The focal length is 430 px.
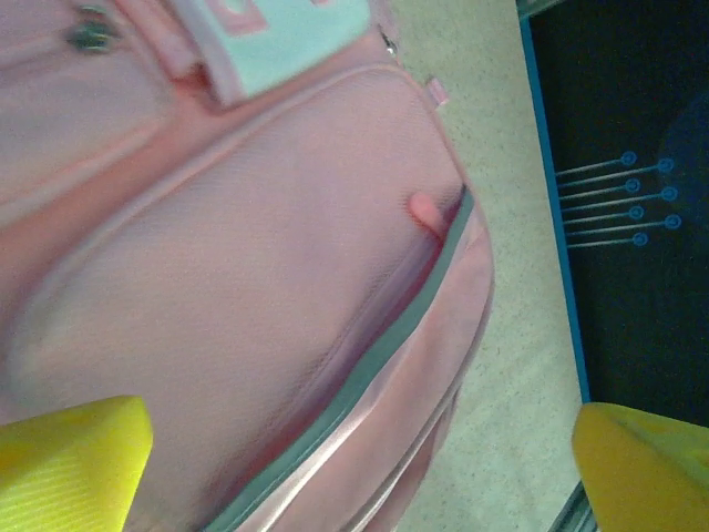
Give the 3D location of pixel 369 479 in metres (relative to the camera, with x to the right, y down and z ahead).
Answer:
(0.006, 0.090, 0.181)

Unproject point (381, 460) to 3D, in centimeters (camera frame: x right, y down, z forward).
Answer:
(1.2, 8.4, 18.5)

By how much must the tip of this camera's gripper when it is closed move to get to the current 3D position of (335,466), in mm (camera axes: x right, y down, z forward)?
(-9, 46, 78)

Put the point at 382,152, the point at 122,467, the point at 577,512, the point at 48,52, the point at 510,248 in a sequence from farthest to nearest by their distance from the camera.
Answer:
the point at 577,512 > the point at 510,248 > the point at 382,152 > the point at 48,52 > the point at 122,467

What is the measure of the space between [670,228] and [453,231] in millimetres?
496

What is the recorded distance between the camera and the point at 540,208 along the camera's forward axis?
1.912 feet

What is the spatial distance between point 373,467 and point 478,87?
447mm

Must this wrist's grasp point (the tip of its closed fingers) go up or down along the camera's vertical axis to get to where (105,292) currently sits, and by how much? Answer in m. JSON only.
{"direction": "up", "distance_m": 0.027}

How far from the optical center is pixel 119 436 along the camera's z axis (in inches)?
3.29

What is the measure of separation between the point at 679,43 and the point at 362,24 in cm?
51.0

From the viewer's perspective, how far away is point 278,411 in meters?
0.156

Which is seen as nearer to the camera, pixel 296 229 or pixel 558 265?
pixel 296 229

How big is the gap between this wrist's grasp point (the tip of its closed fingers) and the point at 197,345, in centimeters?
7.0

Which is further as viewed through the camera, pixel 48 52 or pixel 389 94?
pixel 389 94

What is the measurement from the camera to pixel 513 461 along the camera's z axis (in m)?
0.489

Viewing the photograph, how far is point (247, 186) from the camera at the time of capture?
0.516 feet

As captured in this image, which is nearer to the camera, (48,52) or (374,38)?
(48,52)

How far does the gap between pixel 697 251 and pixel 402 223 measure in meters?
0.533

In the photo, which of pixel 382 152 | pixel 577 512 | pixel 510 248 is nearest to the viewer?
pixel 382 152

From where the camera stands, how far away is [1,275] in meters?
0.111

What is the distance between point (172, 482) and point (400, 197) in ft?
0.509

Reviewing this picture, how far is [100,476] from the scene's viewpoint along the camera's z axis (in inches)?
3.07

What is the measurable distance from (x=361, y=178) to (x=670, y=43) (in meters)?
0.553

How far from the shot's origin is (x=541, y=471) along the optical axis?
53.3 cm

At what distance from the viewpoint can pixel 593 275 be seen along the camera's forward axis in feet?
2.109

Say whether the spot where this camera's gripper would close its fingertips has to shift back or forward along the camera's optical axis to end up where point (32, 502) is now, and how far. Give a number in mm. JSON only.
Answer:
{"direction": "back", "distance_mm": 30}

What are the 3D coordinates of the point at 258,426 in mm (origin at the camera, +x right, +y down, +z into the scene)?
(-34, 56, 150)
